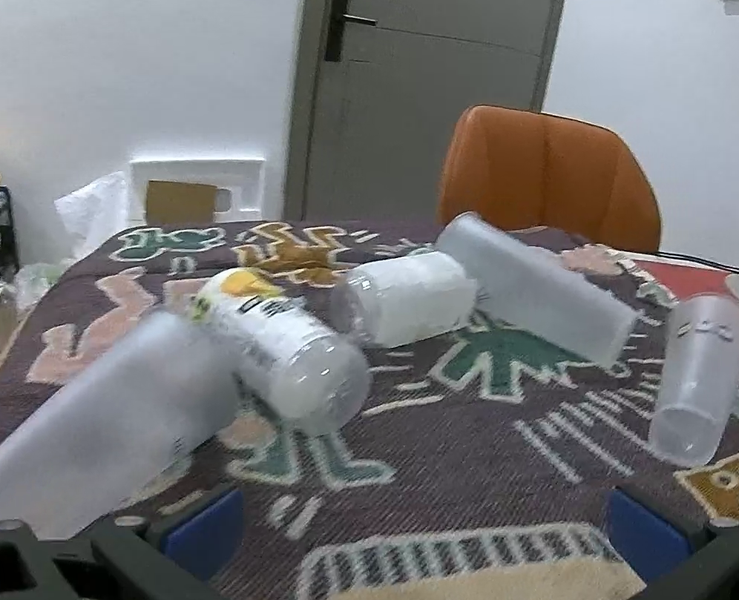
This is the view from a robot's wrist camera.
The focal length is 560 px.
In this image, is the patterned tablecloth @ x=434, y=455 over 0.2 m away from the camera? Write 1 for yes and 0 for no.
1
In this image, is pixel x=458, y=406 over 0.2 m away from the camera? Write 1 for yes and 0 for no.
1
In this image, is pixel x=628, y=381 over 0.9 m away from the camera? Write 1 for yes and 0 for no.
0
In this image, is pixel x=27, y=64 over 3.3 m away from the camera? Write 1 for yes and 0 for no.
0
